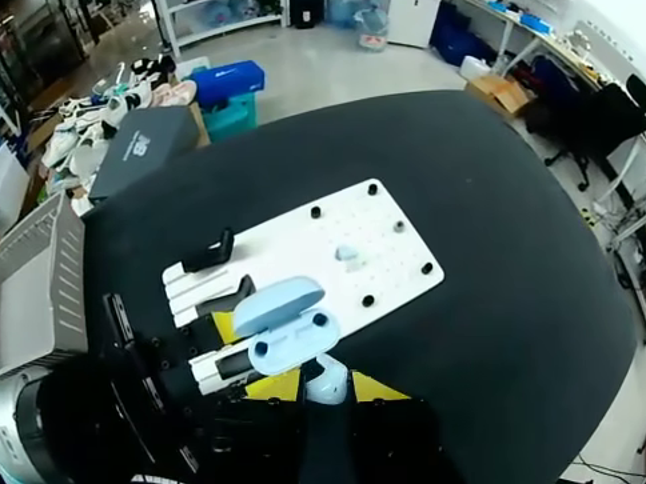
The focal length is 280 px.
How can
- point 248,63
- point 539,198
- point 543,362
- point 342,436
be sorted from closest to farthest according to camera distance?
1. point 342,436
2. point 543,362
3. point 539,198
4. point 248,63

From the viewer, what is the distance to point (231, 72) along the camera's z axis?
1.104 m

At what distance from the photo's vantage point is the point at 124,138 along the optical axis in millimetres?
583

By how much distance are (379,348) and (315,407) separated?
3.57 inches

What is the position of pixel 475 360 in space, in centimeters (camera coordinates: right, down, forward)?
(17.6, 13.3, 26.8)

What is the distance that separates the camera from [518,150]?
0.435 metres

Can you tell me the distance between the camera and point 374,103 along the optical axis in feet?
1.521

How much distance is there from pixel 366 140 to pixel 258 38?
2727 mm

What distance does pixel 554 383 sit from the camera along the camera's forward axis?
9.72 inches

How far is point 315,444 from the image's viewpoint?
228 mm

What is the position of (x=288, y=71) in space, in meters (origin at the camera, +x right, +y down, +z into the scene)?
(-0.260, -1.310, 1.856)

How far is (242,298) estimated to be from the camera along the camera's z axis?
26.2 cm

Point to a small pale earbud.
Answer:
(326,374)

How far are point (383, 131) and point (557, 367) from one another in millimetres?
445

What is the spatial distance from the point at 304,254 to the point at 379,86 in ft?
6.223

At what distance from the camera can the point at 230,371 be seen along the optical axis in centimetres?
23.1

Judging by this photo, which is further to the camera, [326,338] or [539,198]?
[539,198]

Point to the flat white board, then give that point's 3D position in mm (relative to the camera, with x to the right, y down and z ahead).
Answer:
[382, 246], at (68, 4, 320)

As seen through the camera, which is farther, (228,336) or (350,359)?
(350,359)
